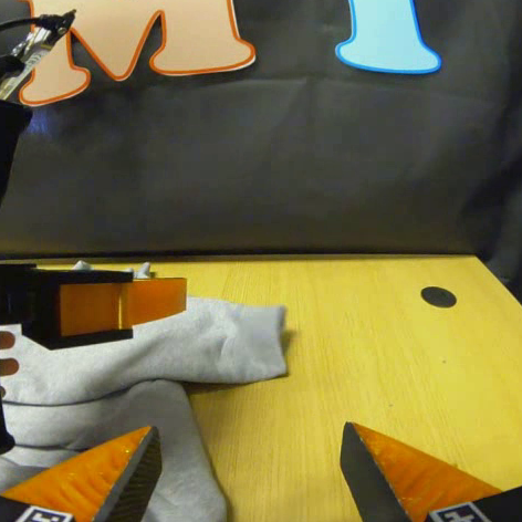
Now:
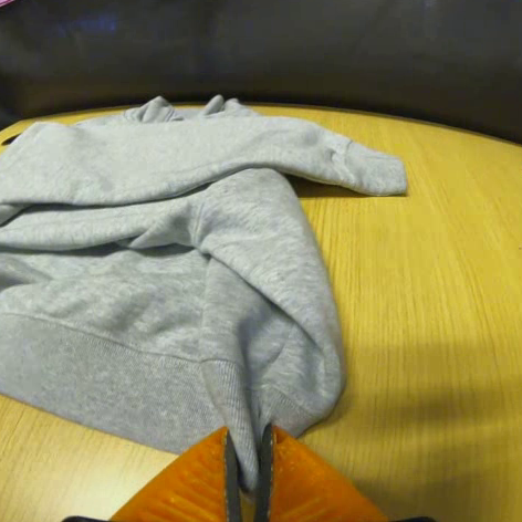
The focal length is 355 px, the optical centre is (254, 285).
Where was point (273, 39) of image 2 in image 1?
[172, 196]
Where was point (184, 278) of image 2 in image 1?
hidden
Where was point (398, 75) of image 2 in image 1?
[293, 216]
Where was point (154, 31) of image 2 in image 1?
[66, 191]
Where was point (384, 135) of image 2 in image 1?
[279, 289]
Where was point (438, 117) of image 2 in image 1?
[337, 248]
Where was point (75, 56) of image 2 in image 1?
[2, 212]
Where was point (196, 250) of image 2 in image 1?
hidden
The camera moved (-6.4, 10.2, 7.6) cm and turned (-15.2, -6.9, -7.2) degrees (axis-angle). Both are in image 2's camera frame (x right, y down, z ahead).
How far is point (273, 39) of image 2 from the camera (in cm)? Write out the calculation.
Same point in image 1: (172, 196)
Lens distortion: too large to triangulate
Depth ≈ 38.9 cm
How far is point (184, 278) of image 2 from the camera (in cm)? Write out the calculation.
Same point in image 1: hidden, so can't triangulate
Depth ≈ 20.8 cm
